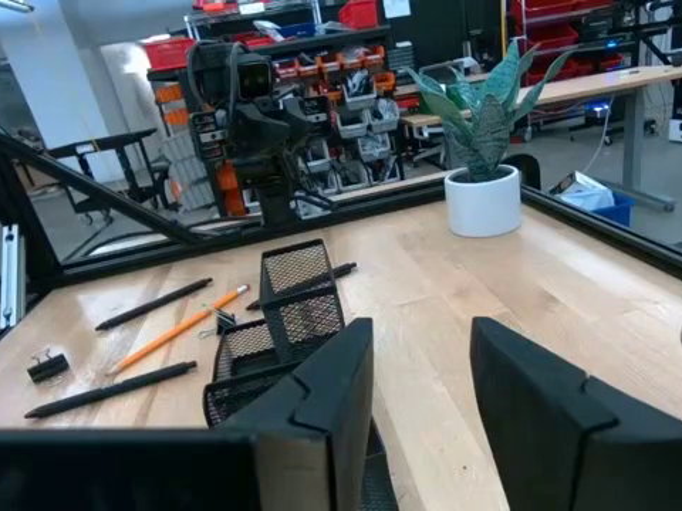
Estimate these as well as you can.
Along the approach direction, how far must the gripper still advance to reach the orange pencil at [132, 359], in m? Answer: Roughly 0.298 meters.
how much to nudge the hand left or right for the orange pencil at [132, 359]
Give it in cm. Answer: Left: 25.6 centimeters.
